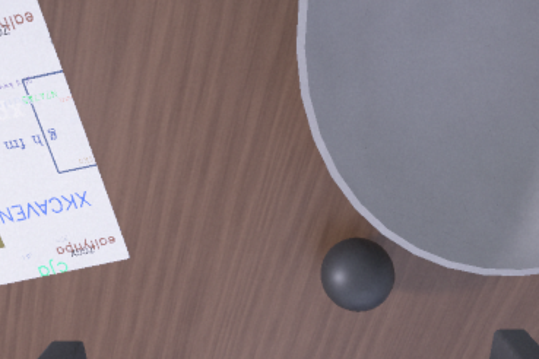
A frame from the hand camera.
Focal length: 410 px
How far in front of the tool tip does the bowl at (491, 88) sit along the gripper's pointing direction, ignoring sideways offset? [centimeters] No need to be exact. Answer in JSON.
Answer: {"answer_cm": 13}
Does the ball at (357, 275) appear on the left or right relative to the tool tip? Answer in JSON.
Answer: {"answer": "right"}
The gripper tips — how far from the spot at (44, 73)? [centimeters] No need to be exact. Answer in JSON.
Answer: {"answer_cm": 19}
Measured only along the gripper's pointing direction, how far away from the fingertips is the ball at (357, 275)? [centimeters] No need to be exact. Answer in JSON.
Answer: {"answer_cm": 9}
How far off is the spot at (535, 317) from the hand's fingertips? [centimeters] No need to be exact. Answer in JSON.
Answer: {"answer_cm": 22}
Which way should you move, and how far in each direction, so you point directly at the bowl at (491, 88)? [centimeters] No need to be exact. Answer in JSON. Count right and up as positive.
Answer: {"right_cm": 11, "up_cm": 6}
